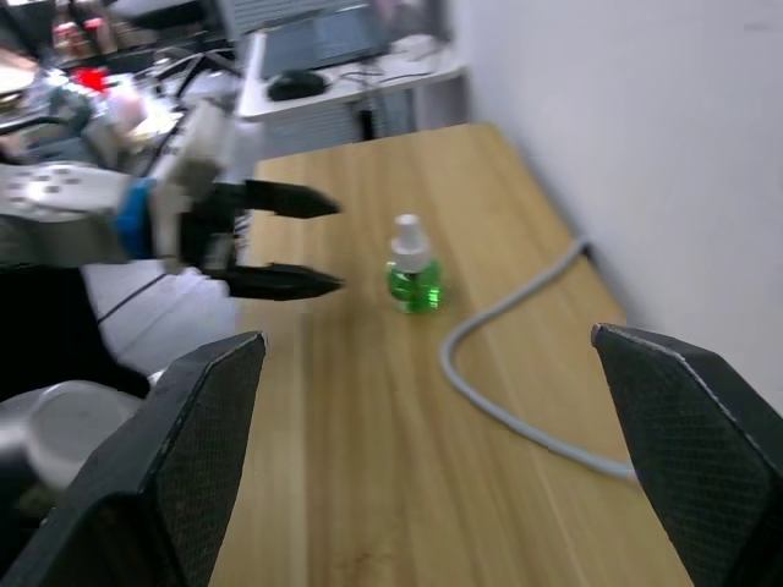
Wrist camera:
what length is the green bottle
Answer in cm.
That's around 7.3 centimetres.
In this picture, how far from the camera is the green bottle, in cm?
34.0 centimetres from the camera.
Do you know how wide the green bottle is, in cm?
About 4.0 centimetres.
